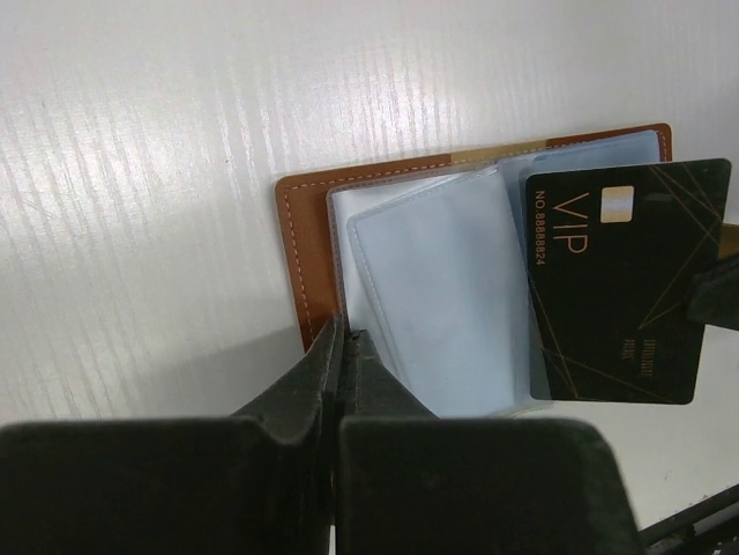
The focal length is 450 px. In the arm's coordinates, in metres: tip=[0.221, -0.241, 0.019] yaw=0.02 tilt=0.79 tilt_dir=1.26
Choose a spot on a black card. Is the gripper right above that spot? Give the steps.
Black card: pixel (619, 237)
Spot straight below the gripper: (347, 335)
Error right in the image ≈ 0.078 m
Error up in the image ≈ 0.033 m
Image right, in the arm's axes = (cos(yaw), sin(yaw)) = (cos(0.02), sin(0.02)) = (1.000, 0.020)
Image up, in the arm's axes = (-sin(yaw), cos(yaw)) = (-0.020, 1.000)
Move = error right × image right + error up × image up = 0.078 × (1.000, 0.020) + 0.033 × (-0.020, 1.000) = (0.077, 0.035) m
New position = tip + move = (0.221, -0.241) + (0.077, 0.035) = (0.298, -0.206) m
Distance to move = √(0.077² + 0.035²) = 0.085 m
Lined up (within 0.02 m)? 0.085 ≥ 0.02, so no
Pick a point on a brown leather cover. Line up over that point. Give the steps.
Brown leather cover: pixel (301, 193)
Spot straight below the gripper: (347, 335)
Error right in the image ≈ -0.015 m
Error up in the image ≈ 0.047 m
Image right, in the arm's axes = (cos(yaw), sin(yaw)) = (cos(0.02), sin(0.02)) = (1.000, 0.020)
Image up, in the arm's axes = (-sin(yaw), cos(yaw)) = (-0.020, 1.000)
Move = error right × image right + error up × image up = -0.015 × (1.000, 0.020) + 0.047 × (-0.020, 1.000) = (-0.016, 0.047) m
New position = tip + move = (0.221, -0.241) + (-0.016, 0.047) = (0.205, -0.194) m
Distance to move = √((-0.016)² + 0.047²) = 0.050 m
Lined up before the move (within 0.02 m)? 0.050 ≥ 0.02, so no
